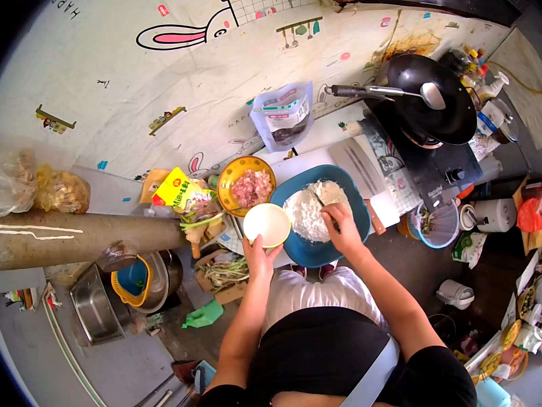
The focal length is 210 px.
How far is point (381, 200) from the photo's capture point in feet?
1.954

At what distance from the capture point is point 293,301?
1.354ft

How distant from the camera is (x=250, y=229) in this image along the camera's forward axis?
1.612 feet

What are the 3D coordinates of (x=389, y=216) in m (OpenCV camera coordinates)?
(0.376, 0.039, 0.588)

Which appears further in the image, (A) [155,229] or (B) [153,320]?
(B) [153,320]

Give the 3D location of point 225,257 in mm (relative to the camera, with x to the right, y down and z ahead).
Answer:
(-272, 315, 1182)

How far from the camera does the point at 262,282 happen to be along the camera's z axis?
0.427 meters

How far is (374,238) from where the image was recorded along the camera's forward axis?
1257 mm

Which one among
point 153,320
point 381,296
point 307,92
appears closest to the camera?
point 381,296

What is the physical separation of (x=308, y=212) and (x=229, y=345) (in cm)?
43.0

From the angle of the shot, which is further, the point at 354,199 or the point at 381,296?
the point at 354,199

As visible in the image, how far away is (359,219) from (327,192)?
130mm

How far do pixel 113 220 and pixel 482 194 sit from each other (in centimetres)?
187.9

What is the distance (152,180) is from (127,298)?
650mm

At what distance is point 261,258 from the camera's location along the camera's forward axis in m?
0.444

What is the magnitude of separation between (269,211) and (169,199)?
0.285m

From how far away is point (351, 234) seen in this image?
0.425m

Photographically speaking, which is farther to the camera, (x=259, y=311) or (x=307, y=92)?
(x=307, y=92)

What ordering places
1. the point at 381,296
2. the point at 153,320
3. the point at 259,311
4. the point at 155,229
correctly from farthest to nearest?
1. the point at 153,320
2. the point at 155,229
3. the point at 259,311
4. the point at 381,296

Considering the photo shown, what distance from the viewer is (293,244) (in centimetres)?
61.7

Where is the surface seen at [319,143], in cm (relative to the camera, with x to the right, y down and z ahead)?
(15.8, -20.1, 66.8)

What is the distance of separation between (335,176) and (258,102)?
0.304 meters

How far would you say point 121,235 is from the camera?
387 millimetres
